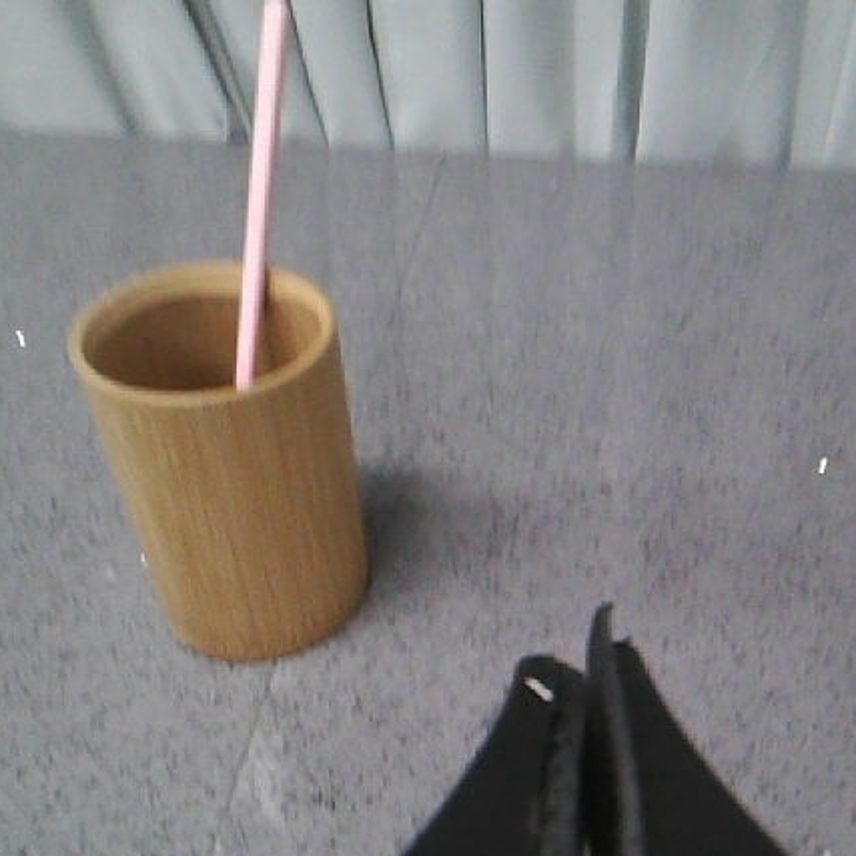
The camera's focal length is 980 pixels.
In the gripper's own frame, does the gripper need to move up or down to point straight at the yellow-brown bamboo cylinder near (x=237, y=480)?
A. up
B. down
B
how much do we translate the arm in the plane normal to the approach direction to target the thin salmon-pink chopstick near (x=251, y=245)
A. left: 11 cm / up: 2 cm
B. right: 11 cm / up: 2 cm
A
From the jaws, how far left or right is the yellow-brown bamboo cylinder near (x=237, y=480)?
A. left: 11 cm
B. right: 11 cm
A
